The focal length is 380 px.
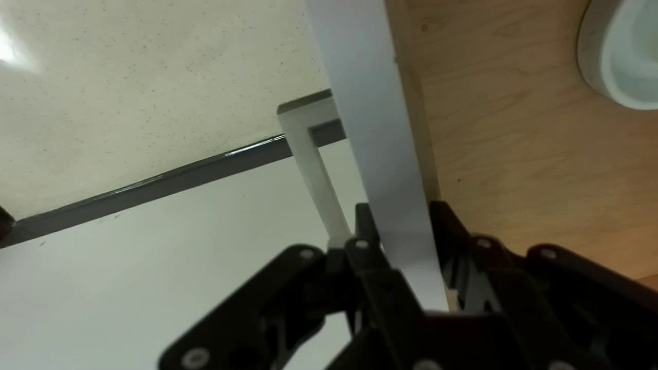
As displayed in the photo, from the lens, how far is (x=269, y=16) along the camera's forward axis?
76.4 centimetres

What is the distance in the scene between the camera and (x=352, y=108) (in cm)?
11.3

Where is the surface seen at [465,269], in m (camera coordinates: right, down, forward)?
(0.046, 0.029, 0.130)

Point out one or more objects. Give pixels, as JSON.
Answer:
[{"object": "white bowl", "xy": [624, 51]}, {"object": "drawer handle", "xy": [316, 164]}]

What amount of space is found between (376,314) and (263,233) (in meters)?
0.69

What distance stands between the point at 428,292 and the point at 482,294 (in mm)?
58

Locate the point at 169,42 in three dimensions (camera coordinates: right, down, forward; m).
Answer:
(-0.328, -0.291, 0.767)

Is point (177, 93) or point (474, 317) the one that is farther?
point (177, 93)

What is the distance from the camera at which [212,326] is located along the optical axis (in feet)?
0.29

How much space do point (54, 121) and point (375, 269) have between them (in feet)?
3.18

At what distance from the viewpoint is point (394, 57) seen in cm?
10.5

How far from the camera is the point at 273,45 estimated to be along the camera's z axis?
792 mm

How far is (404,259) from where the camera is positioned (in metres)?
0.15

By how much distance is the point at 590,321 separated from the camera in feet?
0.36

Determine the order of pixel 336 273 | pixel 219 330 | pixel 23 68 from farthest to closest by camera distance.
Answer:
pixel 23 68, pixel 336 273, pixel 219 330

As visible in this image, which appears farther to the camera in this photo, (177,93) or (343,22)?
(177,93)

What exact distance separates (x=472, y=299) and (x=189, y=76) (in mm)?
813

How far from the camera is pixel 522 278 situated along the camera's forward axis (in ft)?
0.33
